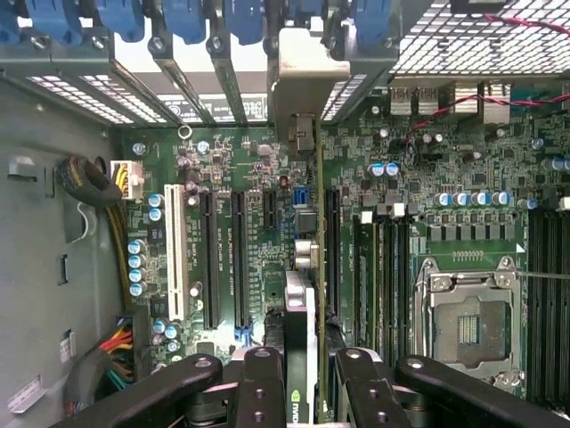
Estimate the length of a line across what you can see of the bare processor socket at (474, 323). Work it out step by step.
Physical span ≈ 7.7 cm
Opposite edges: (414, 323), (520, 323)
Span in the image = 520 − 414 = 106 px
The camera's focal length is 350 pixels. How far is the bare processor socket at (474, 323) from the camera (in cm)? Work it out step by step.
Depth = focal length × physical span ÷ span in the image = 350 × 7.7 ÷ 106 = 25.4 cm
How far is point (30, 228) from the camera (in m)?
0.150
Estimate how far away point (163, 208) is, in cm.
22.8
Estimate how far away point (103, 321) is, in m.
0.209
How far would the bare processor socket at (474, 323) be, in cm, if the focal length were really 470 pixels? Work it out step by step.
Depth = focal length × physical span ÷ span in the image = 470 × 7.7 ÷ 106 = 34.1 cm
